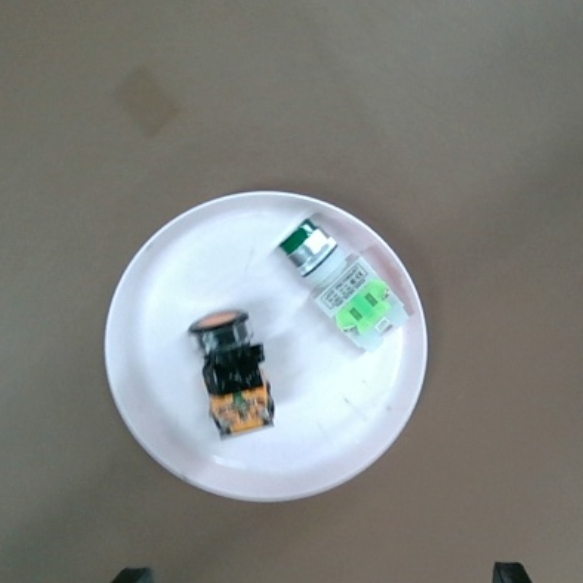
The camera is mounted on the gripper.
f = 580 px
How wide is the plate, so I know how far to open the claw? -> I'd estimate 18.6 centimetres.
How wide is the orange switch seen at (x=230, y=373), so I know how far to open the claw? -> I'd estimate 3.3 centimetres.
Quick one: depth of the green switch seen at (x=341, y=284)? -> It's roughly 31.7 centimetres from the lens.
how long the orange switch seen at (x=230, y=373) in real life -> Roughly 7.0 centimetres.
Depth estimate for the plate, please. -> That's 36.7 centimetres.
